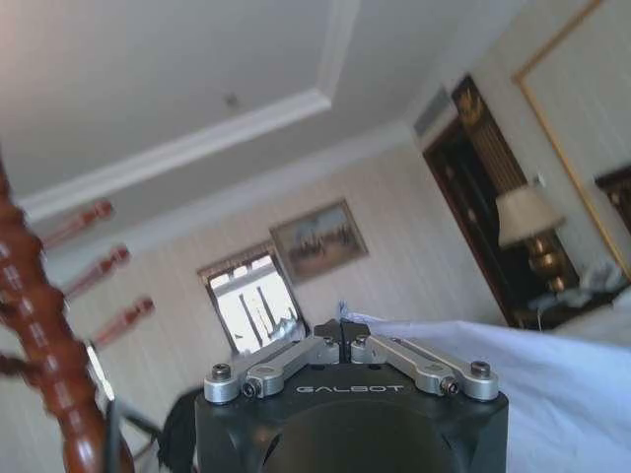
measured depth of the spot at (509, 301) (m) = 3.76
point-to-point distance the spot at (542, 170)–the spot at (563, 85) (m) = 0.60
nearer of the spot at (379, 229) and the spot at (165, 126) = spot at (165, 126)
